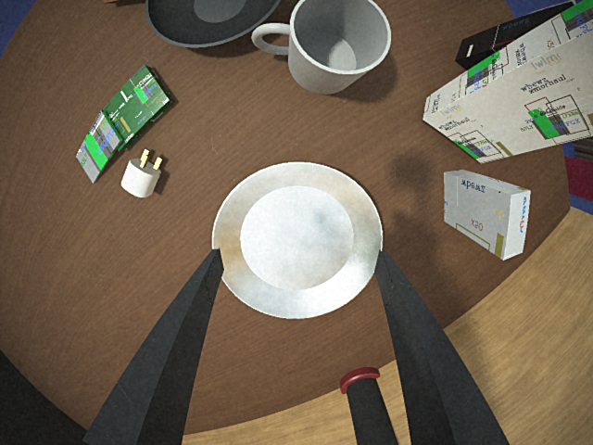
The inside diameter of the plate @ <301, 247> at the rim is 213 millimetres.
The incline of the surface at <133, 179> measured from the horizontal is 1 deg.
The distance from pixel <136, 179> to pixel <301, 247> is 228 millimetres.
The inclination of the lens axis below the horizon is 71 deg.
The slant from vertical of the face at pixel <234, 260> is 51 deg.
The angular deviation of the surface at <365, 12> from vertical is 0 deg.
